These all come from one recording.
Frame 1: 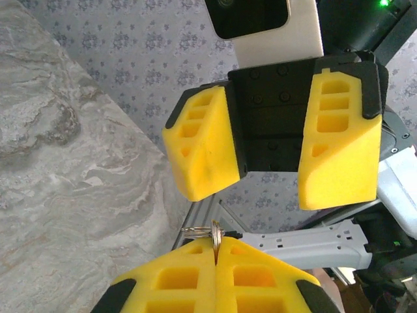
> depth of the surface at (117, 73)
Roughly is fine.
Approximately 67 cm.
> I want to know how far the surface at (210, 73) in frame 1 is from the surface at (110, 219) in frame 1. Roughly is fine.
About 40 cm.
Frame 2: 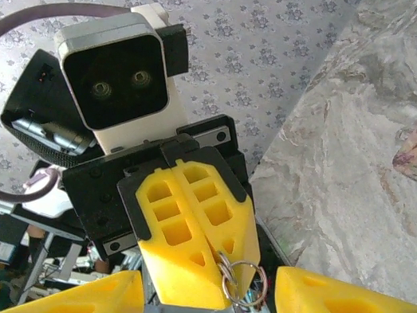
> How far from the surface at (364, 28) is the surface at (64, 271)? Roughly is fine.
100 cm or so.
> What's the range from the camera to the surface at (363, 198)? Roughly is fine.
Close to 47 cm.
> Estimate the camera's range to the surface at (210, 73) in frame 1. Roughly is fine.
The surface at (210, 73) in frame 1 sits about 62 cm away.
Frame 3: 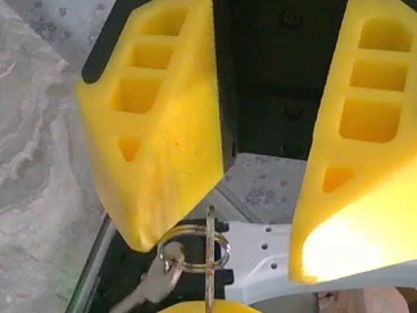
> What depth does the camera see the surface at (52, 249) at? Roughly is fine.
Roughly 49 cm from the viewpoint.
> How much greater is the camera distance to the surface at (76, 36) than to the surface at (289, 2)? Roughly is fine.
Depth difference is 54 cm.
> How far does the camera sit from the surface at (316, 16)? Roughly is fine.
Approximately 14 cm.
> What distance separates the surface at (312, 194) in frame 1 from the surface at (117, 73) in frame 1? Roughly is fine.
I get 69 cm.
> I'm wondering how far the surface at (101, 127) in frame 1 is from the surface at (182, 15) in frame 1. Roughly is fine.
They're about 31 cm apart.
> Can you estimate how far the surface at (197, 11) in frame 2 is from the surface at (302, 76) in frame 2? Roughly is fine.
About 31 cm, straight-line.
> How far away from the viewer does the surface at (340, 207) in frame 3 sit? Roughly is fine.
9 cm.
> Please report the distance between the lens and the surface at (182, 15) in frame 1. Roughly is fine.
Looks like 58 cm.
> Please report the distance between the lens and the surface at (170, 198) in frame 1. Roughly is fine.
Roughly 60 cm from the viewpoint.
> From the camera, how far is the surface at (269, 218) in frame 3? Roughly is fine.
Somewhere near 83 cm.
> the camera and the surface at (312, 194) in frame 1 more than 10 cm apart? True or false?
false
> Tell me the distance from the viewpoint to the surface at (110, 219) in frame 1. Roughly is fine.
Somewhere near 45 cm.
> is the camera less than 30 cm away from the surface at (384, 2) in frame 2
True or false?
false
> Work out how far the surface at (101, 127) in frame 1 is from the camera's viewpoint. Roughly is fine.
That's 56 cm.
